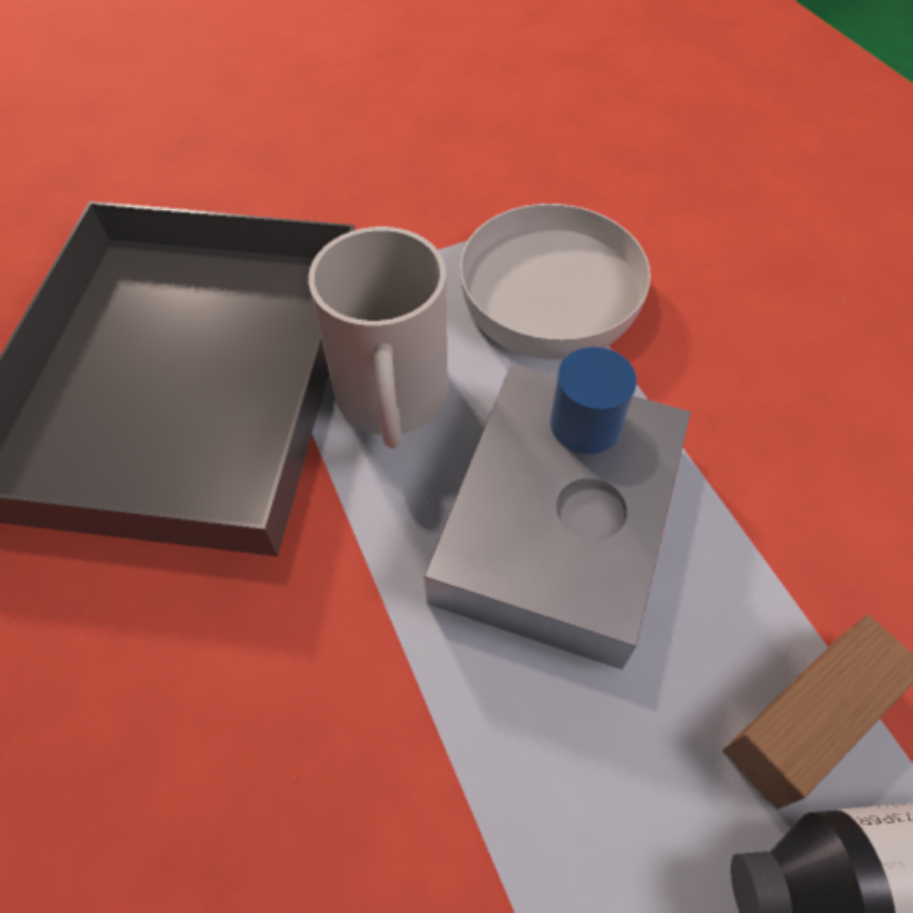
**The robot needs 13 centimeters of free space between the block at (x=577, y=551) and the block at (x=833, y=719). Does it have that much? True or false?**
false

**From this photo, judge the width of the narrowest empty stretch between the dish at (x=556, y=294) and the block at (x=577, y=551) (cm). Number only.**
3

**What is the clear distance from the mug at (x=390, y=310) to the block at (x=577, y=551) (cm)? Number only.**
4

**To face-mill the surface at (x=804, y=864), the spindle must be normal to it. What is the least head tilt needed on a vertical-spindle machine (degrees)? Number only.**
42

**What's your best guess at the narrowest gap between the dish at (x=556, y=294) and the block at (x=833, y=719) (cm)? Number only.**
22

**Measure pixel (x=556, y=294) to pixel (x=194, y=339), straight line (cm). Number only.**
25

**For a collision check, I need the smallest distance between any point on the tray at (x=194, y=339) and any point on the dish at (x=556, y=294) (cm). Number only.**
8

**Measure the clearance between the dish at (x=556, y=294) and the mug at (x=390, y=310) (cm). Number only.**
4

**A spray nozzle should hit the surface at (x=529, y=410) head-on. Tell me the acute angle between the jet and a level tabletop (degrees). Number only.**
90

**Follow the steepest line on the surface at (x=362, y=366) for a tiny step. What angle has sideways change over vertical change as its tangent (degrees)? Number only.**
0

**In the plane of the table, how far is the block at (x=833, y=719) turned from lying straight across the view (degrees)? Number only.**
38

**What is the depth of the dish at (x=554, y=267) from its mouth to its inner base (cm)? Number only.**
2

